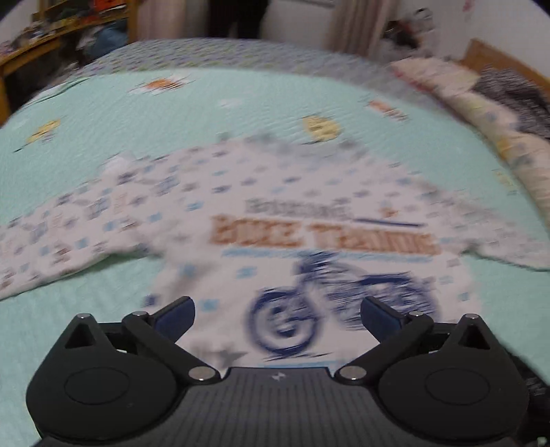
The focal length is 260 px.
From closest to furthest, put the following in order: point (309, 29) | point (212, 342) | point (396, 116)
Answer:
1. point (212, 342)
2. point (396, 116)
3. point (309, 29)

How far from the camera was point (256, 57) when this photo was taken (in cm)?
79.1

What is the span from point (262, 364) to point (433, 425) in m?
0.152

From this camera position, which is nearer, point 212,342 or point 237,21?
point 212,342

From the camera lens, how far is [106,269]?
0.196 m

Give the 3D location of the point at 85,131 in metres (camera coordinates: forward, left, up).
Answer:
(0.339, 0.348, 0.190)

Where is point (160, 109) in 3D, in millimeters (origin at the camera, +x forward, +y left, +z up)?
(408, 225, 243)

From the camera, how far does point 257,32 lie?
127.0cm

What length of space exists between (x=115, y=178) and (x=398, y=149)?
48.1 cm

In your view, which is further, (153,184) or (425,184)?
(425,184)

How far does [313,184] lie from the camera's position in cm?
31.5

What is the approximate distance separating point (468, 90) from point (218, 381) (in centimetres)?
129.8

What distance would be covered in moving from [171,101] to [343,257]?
44.8cm

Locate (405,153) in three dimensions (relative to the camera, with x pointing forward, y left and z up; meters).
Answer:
(0.436, -0.248, 0.162)

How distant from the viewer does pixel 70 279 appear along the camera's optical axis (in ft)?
0.596

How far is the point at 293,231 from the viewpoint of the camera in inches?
10.20

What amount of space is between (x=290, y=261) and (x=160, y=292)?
11.8 cm

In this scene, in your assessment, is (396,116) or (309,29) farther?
(309,29)

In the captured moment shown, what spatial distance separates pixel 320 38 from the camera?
5.830 ft

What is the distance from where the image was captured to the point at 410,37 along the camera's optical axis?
147.2 cm

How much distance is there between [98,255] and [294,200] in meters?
0.214

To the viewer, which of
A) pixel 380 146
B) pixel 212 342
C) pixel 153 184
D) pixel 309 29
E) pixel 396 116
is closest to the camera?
pixel 212 342

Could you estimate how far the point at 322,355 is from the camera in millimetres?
183
